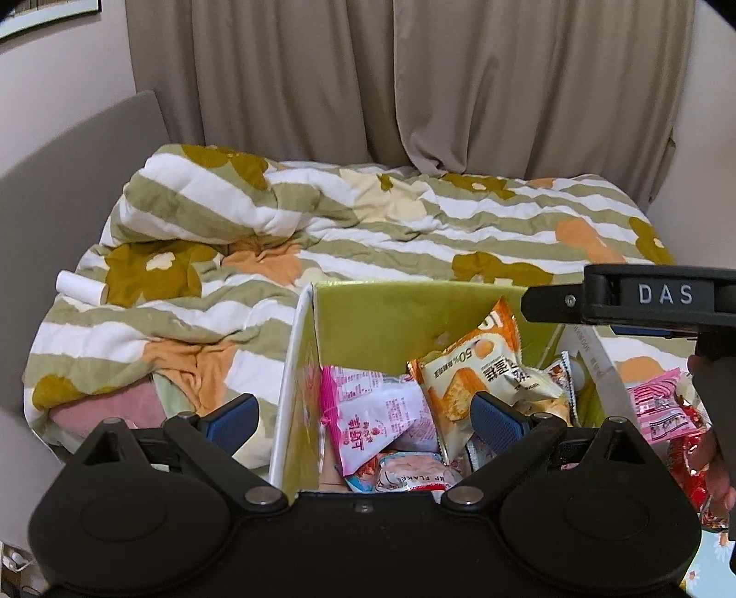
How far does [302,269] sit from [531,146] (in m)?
0.936

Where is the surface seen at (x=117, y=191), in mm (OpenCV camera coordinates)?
(-721, -361, 735)

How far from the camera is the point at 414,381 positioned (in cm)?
26.6

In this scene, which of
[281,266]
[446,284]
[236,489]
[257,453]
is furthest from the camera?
[281,266]

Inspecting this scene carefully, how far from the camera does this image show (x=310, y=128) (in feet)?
3.411

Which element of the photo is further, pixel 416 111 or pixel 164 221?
pixel 416 111

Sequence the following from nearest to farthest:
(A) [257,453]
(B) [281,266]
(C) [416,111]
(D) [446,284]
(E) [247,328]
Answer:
(D) [446,284] → (A) [257,453] → (E) [247,328] → (B) [281,266] → (C) [416,111]

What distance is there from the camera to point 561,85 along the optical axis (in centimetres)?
81.5

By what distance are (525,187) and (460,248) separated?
1.401 feet

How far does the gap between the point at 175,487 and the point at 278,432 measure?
4.75 inches

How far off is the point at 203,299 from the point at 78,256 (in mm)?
443

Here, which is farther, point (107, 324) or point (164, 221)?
point (164, 221)

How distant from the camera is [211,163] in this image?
1.893 ft

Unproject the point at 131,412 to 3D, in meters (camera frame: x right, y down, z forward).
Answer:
(-0.372, 0.151, 0.426)

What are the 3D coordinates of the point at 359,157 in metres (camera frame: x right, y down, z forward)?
(-0.031, -0.571, 1.123)

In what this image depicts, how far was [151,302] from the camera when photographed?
1.779 ft

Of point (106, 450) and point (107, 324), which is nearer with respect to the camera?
point (106, 450)

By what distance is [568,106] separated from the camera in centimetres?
86.8

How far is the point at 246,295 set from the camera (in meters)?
0.585

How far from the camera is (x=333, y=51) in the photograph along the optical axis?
2.712 feet

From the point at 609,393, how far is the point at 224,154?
749 mm

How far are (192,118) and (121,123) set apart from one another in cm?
30.1

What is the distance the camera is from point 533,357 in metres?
0.305
